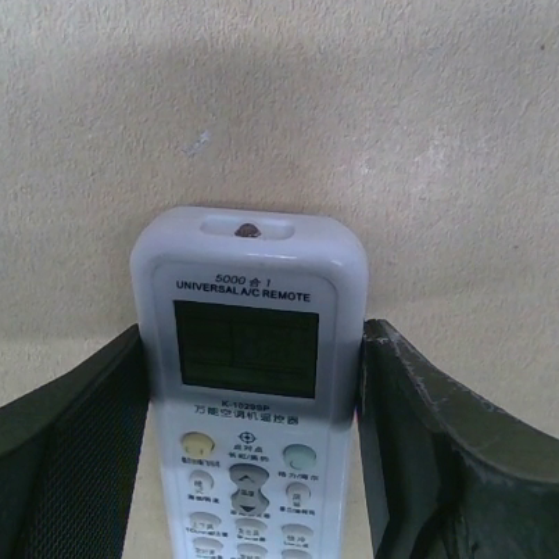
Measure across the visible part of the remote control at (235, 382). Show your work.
Real size ≈ 4.6 cm
Edge pixels: (151, 382), (357, 382)
Size in the image = 357 - 151 = 206 px
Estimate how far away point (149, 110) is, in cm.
12.7
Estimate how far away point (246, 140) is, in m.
0.134
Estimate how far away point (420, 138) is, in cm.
13.8
